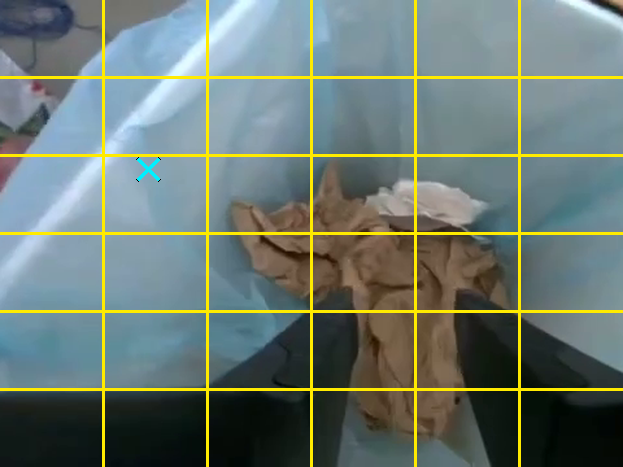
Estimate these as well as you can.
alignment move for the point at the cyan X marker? 8.0 centimetres to the left; 3.1 centimetres up
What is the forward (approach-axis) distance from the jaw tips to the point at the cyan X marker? approx. 3.4 centimetres
